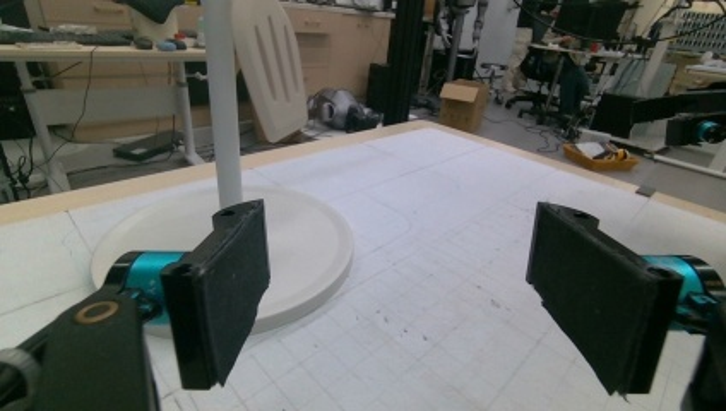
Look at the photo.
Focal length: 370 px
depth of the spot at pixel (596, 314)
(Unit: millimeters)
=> 76 millimeters
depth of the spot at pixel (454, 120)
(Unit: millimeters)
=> 3023 millimeters
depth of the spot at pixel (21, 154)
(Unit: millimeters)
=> 1930 millimeters
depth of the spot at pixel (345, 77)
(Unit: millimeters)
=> 3253 millimeters
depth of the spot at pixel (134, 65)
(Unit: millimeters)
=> 2056 millimeters
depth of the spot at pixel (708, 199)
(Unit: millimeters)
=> 2222 millimeters
